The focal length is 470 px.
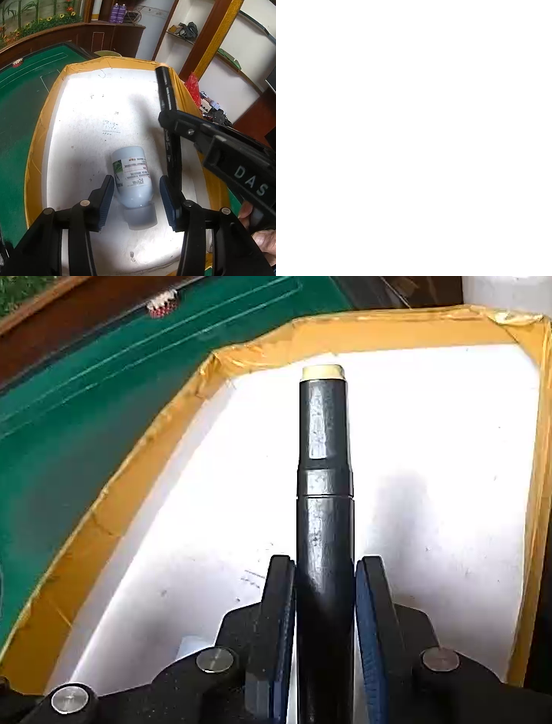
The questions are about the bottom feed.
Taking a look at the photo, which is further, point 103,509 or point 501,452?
point 103,509

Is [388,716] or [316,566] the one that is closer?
[388,716]

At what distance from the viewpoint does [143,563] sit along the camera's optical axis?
0.219m

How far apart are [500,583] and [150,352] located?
40.1 centimetres

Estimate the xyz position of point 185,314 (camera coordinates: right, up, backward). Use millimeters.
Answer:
(-100, 198, -478)

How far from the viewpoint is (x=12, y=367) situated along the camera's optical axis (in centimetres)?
123.0

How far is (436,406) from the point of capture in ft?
0.641

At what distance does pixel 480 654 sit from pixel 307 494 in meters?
0.078

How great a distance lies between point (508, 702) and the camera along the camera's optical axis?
0.223ft

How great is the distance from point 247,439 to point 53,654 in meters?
0.143

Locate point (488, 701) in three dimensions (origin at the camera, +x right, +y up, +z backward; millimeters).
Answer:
(34, -35, -69)

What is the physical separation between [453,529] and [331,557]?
2.84 inches

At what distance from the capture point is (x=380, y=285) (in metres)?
0.349

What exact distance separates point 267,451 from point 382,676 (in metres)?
0.159

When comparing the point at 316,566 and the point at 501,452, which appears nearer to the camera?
the point at 316,566

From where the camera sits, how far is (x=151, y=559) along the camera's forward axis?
0.717 feet

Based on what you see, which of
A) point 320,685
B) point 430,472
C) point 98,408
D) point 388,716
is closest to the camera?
point 388,716

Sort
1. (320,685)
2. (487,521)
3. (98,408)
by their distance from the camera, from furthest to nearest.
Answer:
(98,408) → (487,521) → (320,685)

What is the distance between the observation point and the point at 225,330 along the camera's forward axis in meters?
0.411

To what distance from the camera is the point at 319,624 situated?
113 mm

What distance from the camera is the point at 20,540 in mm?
327

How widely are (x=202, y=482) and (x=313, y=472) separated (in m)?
0.125

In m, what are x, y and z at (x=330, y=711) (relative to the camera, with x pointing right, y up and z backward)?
(0.013, -0.054, -0.111)
